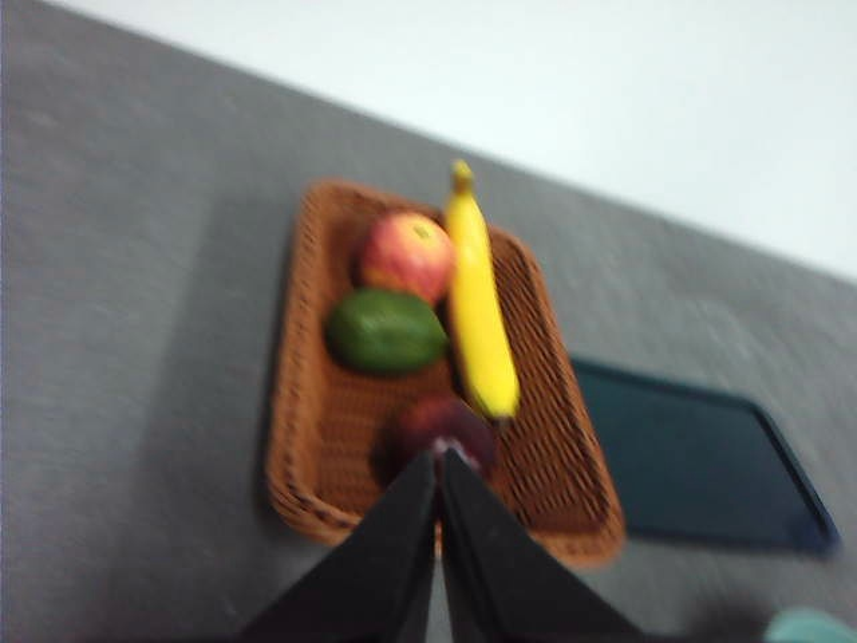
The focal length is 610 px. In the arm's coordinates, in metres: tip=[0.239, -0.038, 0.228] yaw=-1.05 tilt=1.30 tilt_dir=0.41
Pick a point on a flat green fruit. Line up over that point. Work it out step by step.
Flat green fruit: pixel (386, 330)
Where the gripper would land: below the picture
Gap right in the picture: about 0.019 m
Gap up in the picture: about 0.218 m
Picture right, in the arm's axes = (cos(yaw), sin(yaw)) = (cos(-1.05), sin(-1.05)) = (0.498, -0.867)
Picture up, in the arm's axes = (-sin(yaw), cos(yaw)) = (0.867, 0.498)
Move = gap right * picture right + gap up * picture up = 0.019 * (0.498, -0.867) + 0.218 * (0.867, 0.498) = (0.198, 0.092) m
Target = tip + move = (0.239, -0.038) + (0.198, 0.092) = (0.437, 0.054) m
Distance to move = sqrt(0.198^2 + 0.092^2) = 0.218 m
Lined up to begin with (within 0.02 m)? 0.218 >= 0.02, so no
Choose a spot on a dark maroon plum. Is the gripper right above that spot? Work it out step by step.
Dark maroon plum: pixel (446, 429)
Where the gripper would land: below the picture
Gap right in the picture: about 0.059 m
Gap up in the picture: about 0.149 m
Picture right, in the arm's axes = (cos(yaw), sin(yaw)) = (cos(-1.05), sin(-1.05)) = (0.498, -0.867)
Picture up, in the arm's axes = (-sin(yaw), cos(yaw)) = (0.867, 0.498)
Move = gap right * picture right + gap up * picture up = 0.059 * (0.498, -0.867) + 0.149 * (0.867, 0.498) = (0.159, 0.023) m
Target = tip + move = (0.239, -0.038) + (0.159, 0.023) = (0.398, -0.015) m
Distance to move = sqrt(0.159^2 + 0.023^2) = 0.161 m
Lined up (within 0.02 m)? 0.161 >= 0.02, so no
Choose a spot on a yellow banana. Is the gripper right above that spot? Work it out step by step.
Yellow banana: pixel (481, 307)
Where the gripper would land: below the picture
Gap right in the picture: about 0.089 m
Gap up in the picture: about 0.279 m
Picture right, in the arm's axes = (cos(yaw), sin(yaw)) = (cos(-1.05), sin(-1.05)) = (0.498, -0.867)
Picture up, in the arm's axes = (-sin(yaw), cos(yaw)) = (0.867, 0.498)
Move = gap right * picture right + gap up * picture up = 0.089 * (0.498, -0.867) + 0.279 * (0.867, 0.498) = (0.286, 0.062) m
Target = tip + move = (0.239, -0.038) + (0.286, 0.062) = (0.525, 0.024) m
Distance to move = sqrt(0.286^2 + 0.062^2) = 0.293 m
Lined up (within 0.02 m)? 0.293 >= 0.02, so no
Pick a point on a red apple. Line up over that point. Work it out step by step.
Red apple: pixel (406, 255)
Where the gripper would land: below the picture
Gap right in the picture: about 0.023 m
Gap up in the picture: about 0.282 m
Picture right, in the arm's axes = (cos(yaw), sin(yaw)) = (cos(-1.05), sin(-1.05)) = (0.498, -0.867)
Picture up, in the arm's axes = (-sin(yaw), cos(yaw)) = (0.867, 0.498)
Move = gap right * picture right + gap up * picture up = 0.023 * (0.498, -0.867) + 0.282 * (0.867, 0.498) = (0.256, 0.120) m
Target = tip + move = (0.239, -0.038) + (0.256, 0.120) = (0.495, 0.082) m
Distance to move = sqrt(0.256^2 + 0.120^2) = 0.283 m
Lined up to begin with (within 0.02 m)? 0.283 >= 0.02, so no
